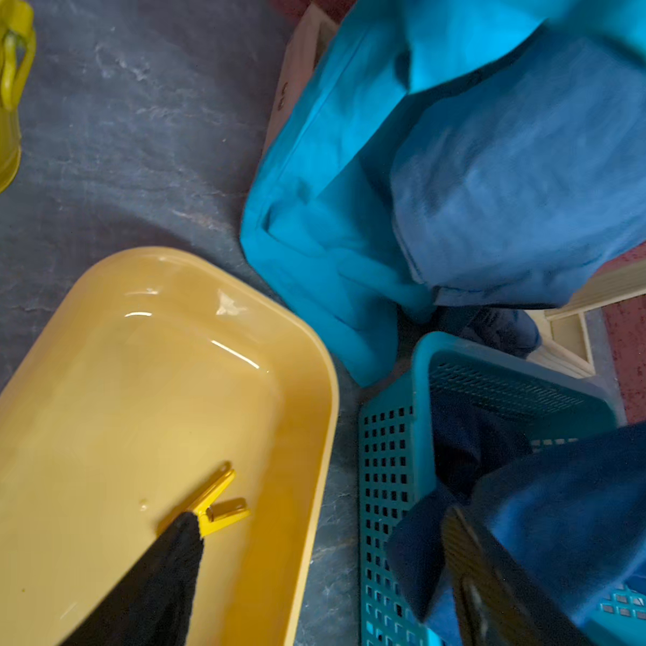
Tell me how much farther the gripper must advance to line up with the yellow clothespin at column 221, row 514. 0.094 m.
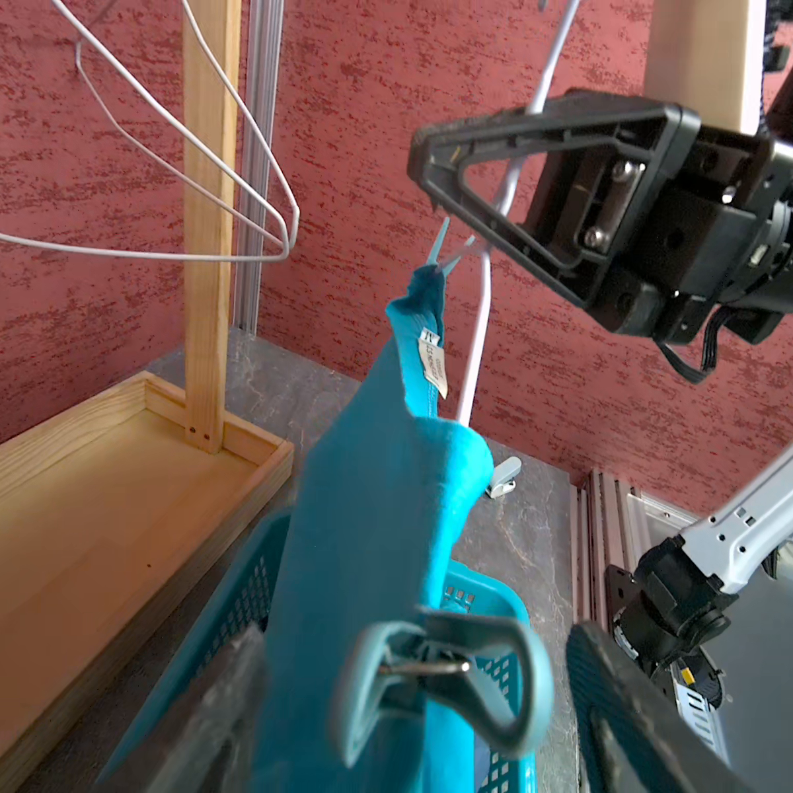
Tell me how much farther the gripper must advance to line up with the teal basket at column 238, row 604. 0.192 m.
